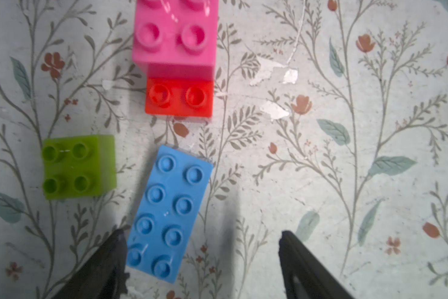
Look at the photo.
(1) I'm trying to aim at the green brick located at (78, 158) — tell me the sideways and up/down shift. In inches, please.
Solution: Left: 2.7 inches and up: 1.0 inches.
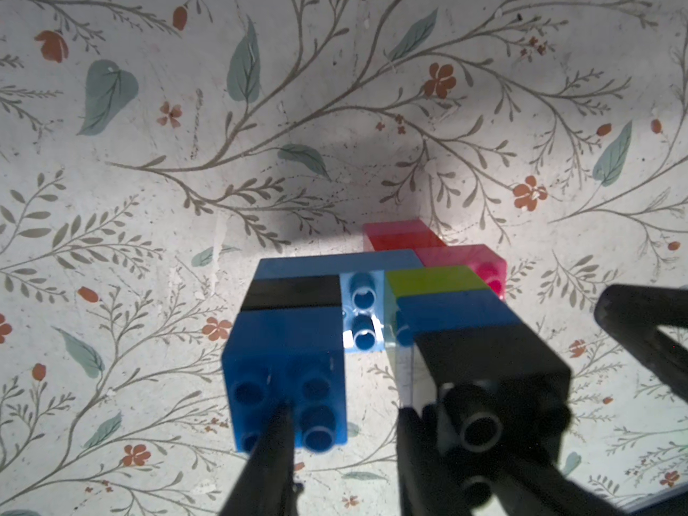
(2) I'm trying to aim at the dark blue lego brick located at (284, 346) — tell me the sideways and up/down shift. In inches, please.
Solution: Left: 0.7 inches and up: 0.9 inches.
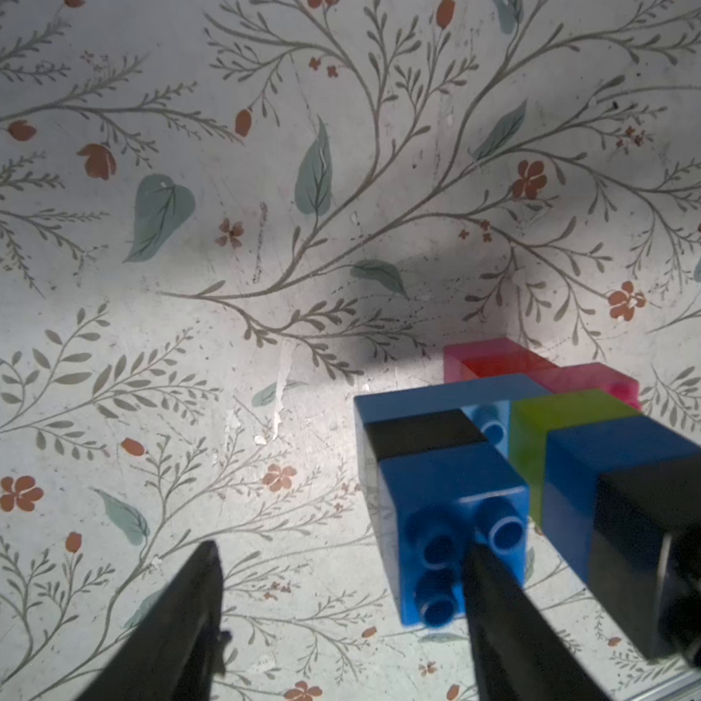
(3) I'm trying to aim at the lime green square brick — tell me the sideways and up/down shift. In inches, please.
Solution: Right: 2.6 inches and up: 0.5 inches.
